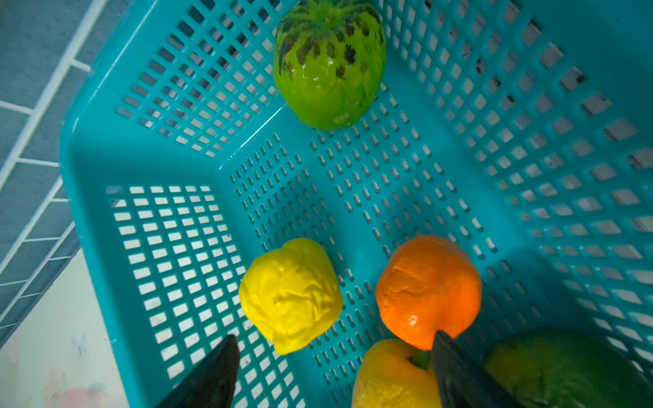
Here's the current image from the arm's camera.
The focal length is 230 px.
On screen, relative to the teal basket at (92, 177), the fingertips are lower.
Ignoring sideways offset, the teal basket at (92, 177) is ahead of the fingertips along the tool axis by 9.6cm.
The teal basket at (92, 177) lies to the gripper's left.
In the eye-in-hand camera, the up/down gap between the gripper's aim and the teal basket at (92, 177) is 3.5cm up.
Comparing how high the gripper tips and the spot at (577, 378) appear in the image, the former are higher.
